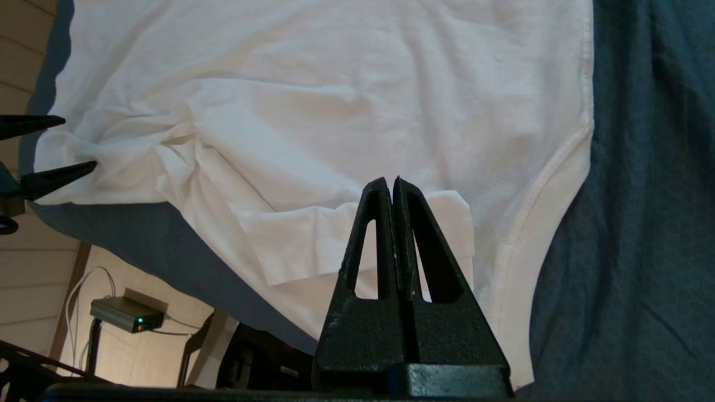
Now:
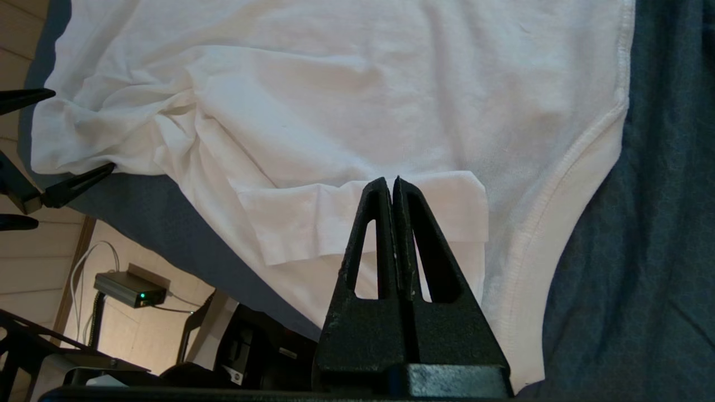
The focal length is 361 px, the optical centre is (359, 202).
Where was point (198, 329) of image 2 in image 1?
[198, 352]
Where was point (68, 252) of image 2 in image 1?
[63, 279]
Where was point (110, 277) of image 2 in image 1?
[106, 303]
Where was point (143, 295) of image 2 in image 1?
[140, 319]
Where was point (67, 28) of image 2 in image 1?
[67, 63]
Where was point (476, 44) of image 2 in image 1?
[455, 74]
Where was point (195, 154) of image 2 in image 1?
[195, 181]
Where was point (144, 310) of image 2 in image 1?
[142, 334]
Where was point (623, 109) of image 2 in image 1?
[589, 130]
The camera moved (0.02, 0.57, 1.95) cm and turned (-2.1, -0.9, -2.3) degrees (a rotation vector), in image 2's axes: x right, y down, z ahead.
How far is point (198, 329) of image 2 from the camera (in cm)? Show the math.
In image 1: (198, 352)
Lens distortion: small
Without the rotation = (198, 352) rotated by (2.1, 0.9, 2.3) degrees = (201, 329)
Shift in x = 201 - 198 = 3 px, too small to triangulate
Estimated depth ~ 84.5 cm
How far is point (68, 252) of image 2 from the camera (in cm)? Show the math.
In image 1: (63, 279)
Lens distortion: small
Without the rotation = (63, 279) rotated by (2.1, 0.9, 2.3) degrees = (72, 253)
Shift in x = 72 - 68 = 4 px, too small to triangulate
Estimated depth ~ 146.3 cm
